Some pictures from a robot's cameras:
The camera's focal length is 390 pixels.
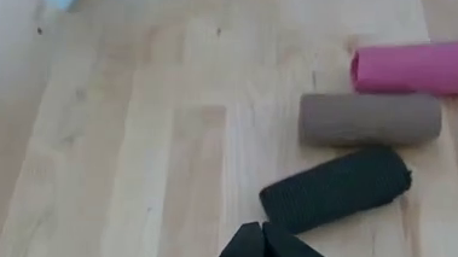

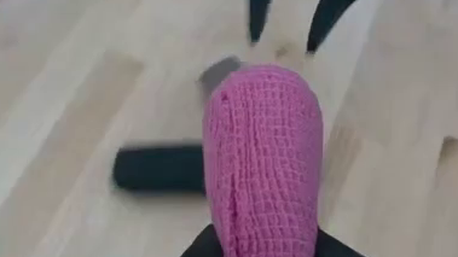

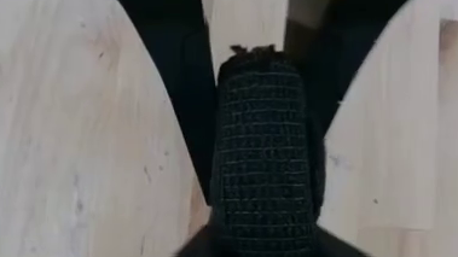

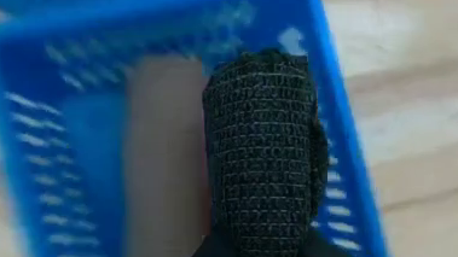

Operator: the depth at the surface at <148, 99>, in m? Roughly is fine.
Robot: 0.17 meters
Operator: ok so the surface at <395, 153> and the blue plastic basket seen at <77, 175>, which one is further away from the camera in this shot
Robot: The surface at <395, 153>
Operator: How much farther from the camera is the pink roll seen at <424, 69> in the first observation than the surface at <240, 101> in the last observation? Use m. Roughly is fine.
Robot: 0.21 meters
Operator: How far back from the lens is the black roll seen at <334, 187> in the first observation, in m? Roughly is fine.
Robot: 0.28 meters
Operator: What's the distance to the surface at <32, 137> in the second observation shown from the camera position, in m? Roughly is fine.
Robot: 0.35 meters
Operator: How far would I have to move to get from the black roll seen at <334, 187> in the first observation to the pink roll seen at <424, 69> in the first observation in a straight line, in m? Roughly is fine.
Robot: 0.13 meters
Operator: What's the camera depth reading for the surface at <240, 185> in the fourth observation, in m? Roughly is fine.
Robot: 0.10 meters
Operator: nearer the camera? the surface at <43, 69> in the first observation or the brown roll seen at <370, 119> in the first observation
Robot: The brown roll seen at <370, 119> in the first observation
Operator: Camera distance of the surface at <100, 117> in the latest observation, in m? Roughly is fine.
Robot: 0.19 meters
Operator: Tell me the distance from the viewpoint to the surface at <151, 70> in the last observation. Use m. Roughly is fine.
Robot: 0.17 meters
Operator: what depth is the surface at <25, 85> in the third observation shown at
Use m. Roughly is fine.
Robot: 0.20 meters
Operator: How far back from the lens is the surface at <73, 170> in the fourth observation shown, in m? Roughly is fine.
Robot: 0.18 meters
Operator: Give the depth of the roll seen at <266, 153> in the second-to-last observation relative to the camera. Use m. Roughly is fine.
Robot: 0.09 meters
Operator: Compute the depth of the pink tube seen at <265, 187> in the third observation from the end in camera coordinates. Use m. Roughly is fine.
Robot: 0.09 meters
